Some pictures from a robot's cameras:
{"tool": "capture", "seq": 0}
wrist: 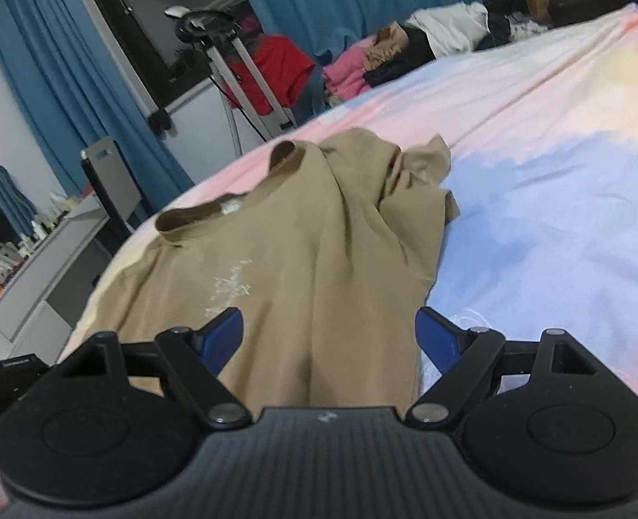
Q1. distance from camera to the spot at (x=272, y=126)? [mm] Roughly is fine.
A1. 1289 millimeters.

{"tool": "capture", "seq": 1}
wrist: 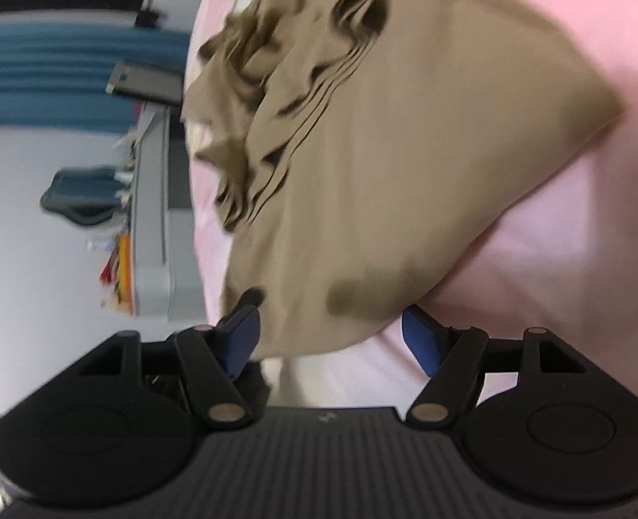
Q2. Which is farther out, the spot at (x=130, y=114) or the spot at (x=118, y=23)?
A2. The more distant is the spot at (x=130, y=114).

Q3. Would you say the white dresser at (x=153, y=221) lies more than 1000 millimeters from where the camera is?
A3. yes

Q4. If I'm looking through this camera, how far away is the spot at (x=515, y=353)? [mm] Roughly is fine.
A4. 78 millimeters from the camera.

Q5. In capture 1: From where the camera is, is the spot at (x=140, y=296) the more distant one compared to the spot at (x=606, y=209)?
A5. yes

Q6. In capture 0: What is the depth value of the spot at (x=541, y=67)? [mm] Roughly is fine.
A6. 363 millimeters or so.

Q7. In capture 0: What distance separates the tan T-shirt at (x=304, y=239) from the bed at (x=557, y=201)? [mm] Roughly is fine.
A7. Roughly 218 millimeters.

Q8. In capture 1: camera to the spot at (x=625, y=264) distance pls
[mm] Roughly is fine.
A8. 77 millimeters.

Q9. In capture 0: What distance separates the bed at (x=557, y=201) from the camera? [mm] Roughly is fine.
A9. Approximately 222 millimeters.

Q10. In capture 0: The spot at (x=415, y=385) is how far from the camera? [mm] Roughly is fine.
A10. Looks like 180 millimeters.

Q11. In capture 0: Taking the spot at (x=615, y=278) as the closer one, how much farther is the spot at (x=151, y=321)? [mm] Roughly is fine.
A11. Looks like 211 millimeters.

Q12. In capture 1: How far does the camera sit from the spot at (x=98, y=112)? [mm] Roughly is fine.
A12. 1684 millimeters from the camera.

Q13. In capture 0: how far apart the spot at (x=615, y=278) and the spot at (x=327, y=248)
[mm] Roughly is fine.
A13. roughly 211 millimeters

